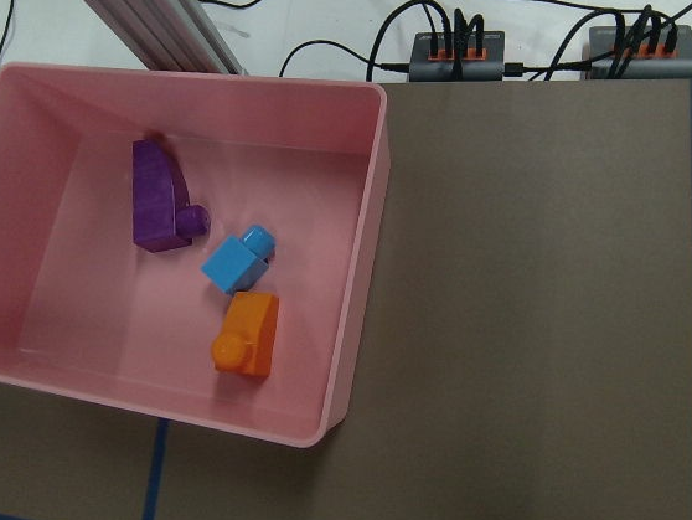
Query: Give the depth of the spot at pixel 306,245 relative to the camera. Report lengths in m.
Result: around 0.477 m
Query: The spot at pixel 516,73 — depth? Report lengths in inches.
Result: around 22.3 in
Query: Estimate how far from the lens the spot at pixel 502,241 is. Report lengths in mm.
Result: around 447 mm
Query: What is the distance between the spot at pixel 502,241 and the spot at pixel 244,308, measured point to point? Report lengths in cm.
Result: around 20.7 cm
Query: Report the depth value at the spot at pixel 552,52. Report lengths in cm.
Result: around 58.9 cm
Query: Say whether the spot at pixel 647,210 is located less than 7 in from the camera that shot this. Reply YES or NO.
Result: NO
